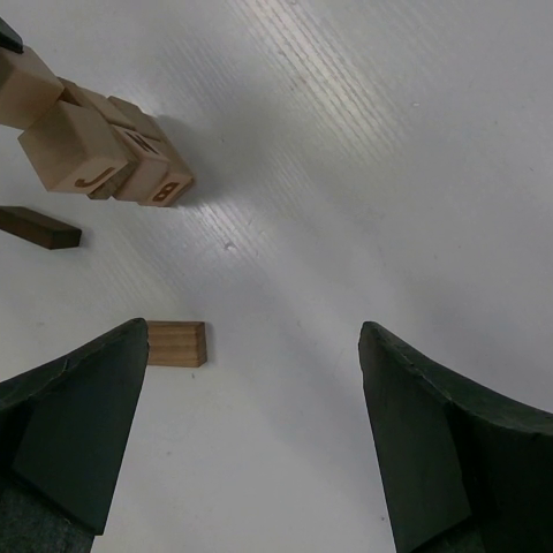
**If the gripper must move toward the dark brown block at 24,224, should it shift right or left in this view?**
Left

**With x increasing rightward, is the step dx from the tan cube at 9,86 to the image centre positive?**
Yes

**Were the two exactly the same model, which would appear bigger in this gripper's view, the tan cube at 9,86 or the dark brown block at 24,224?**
The tan cube

